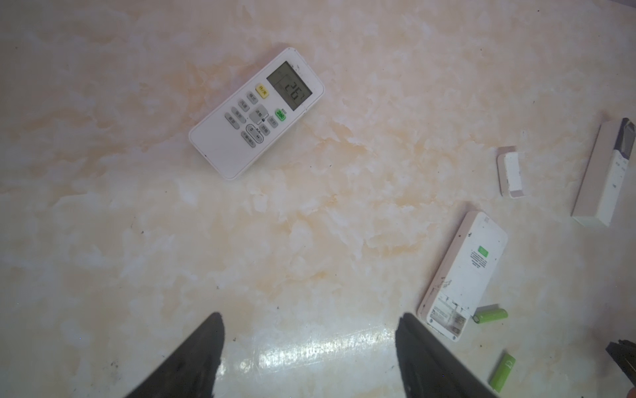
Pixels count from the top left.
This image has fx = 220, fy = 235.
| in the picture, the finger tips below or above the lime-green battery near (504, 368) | above |
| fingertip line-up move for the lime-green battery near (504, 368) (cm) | right: 24.1, down: 20.7 |
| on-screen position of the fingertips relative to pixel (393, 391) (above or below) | above |
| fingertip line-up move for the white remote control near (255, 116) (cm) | left: 4.8, up: 5.9 |
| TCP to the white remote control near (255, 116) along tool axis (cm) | 15.6 |
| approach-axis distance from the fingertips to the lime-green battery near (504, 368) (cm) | 9.2 |
